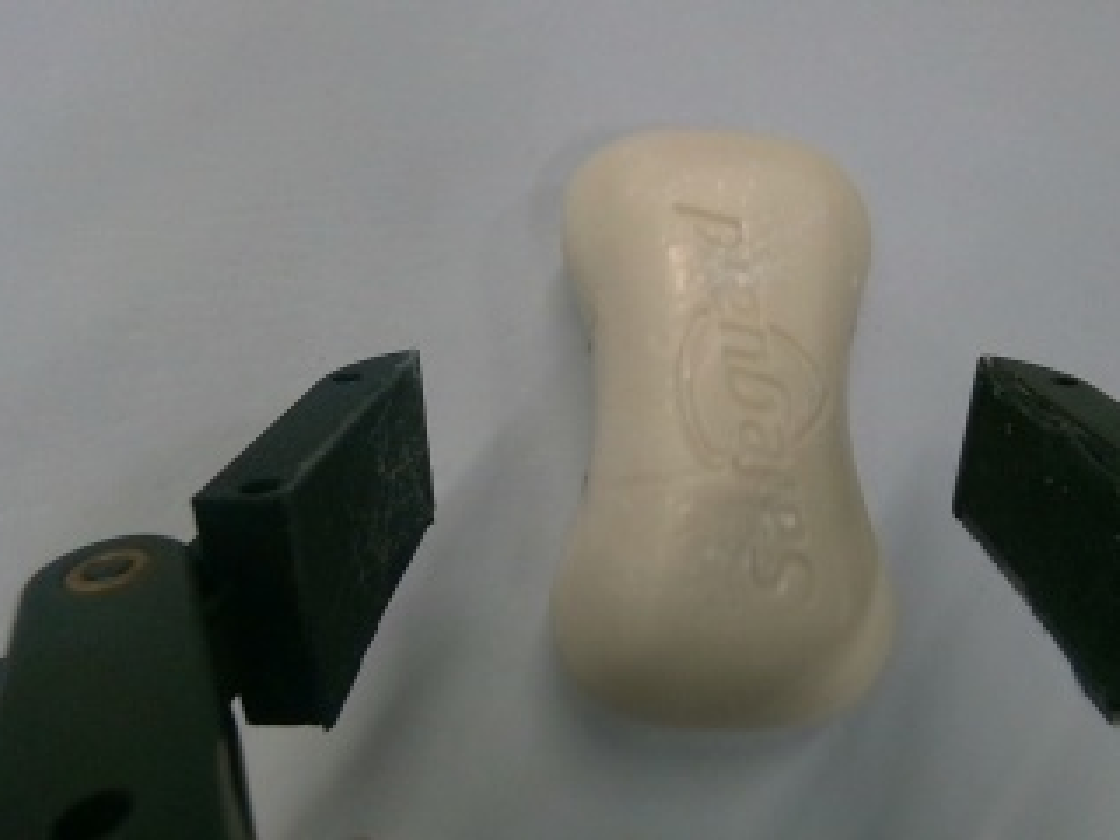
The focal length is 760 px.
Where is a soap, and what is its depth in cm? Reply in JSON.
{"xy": [722, 610], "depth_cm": 10.3}
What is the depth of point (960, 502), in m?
0.11
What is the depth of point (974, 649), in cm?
13.8
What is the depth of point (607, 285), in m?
0.11
